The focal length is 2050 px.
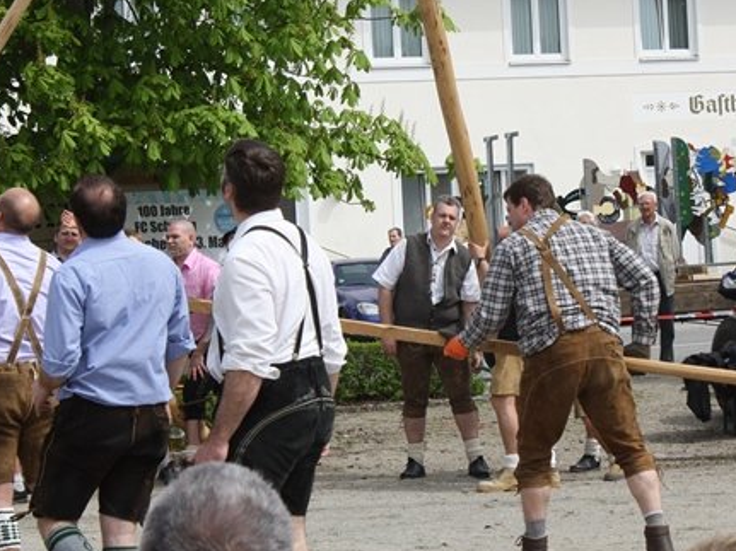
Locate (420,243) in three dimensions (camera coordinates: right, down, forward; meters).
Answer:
(0.37, -0.23, 14.32)

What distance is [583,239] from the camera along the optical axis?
9.83 metres

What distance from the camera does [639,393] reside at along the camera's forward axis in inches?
767

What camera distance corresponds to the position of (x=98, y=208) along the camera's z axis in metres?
7.92

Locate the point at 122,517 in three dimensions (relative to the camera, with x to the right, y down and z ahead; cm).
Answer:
(-95, 93, 791)

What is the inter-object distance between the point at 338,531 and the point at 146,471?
13.1 ft

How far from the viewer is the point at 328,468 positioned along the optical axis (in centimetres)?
1542

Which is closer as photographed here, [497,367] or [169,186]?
[497,367]

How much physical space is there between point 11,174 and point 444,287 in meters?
5.16

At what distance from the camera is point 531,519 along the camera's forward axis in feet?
32.2

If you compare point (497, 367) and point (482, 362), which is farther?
point (482, 362)

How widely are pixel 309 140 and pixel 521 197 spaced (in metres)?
8.72

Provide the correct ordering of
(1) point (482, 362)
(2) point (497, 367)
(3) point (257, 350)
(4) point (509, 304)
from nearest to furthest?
(3) point (257, 350)
(4) point (509, 304)
(2) point (497, 367)
(1) point (482, 362)

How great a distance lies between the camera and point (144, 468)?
7969 mm

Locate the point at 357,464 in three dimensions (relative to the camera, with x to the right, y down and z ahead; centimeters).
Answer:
(-8, 143, 1554)

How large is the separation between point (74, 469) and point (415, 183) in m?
31.5

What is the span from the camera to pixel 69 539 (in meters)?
7.78

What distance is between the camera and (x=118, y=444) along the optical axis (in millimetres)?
7801

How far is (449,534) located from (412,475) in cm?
290

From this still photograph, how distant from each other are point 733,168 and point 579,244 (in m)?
29.7

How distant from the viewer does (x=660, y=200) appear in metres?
35.7

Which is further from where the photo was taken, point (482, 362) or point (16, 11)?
point (482, 362)

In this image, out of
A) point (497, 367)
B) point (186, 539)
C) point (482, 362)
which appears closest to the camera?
point (186, 539)
